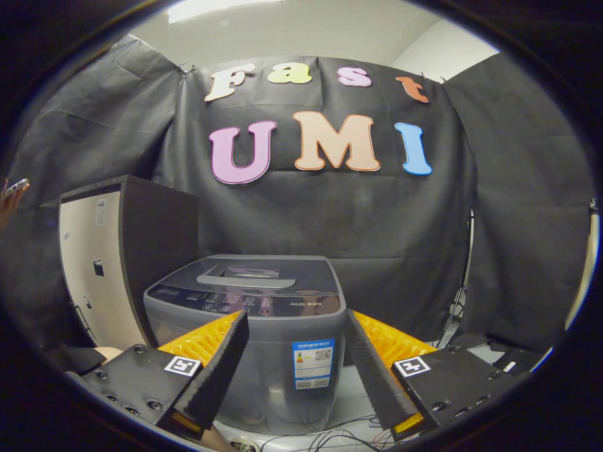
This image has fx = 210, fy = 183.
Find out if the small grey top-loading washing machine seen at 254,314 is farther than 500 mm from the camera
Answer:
no
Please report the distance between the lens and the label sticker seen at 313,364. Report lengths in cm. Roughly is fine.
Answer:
27 cm
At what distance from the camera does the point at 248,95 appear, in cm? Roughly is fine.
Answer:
76 cm
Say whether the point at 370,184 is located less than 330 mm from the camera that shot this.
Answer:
no
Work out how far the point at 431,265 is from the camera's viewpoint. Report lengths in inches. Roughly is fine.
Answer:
30 in
